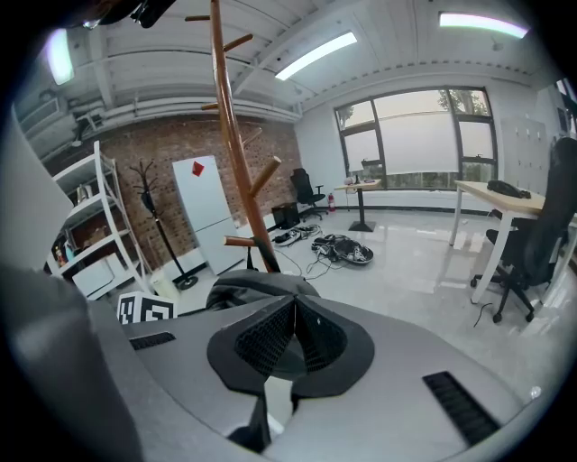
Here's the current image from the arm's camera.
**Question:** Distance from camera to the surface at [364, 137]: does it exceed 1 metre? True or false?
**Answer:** true

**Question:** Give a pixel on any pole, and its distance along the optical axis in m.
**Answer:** [233, 134], 0.22 metres

